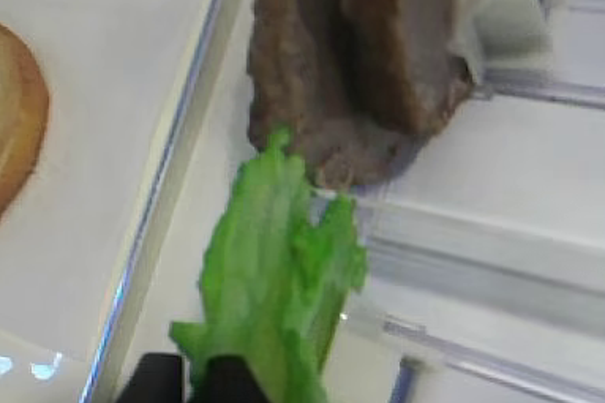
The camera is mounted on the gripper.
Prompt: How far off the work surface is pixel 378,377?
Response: It's 4.3 centimeters up.

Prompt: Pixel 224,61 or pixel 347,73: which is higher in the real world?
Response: Pixel 347,73 is higher.

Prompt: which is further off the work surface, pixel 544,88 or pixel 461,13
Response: It's pixel 461,13.

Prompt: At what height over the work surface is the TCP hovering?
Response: The drop is 11.9 centimeters.

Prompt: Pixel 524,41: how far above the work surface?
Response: It's 1.9 centimeters up.

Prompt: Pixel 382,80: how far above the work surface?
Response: It's 6.9 centimeters up.

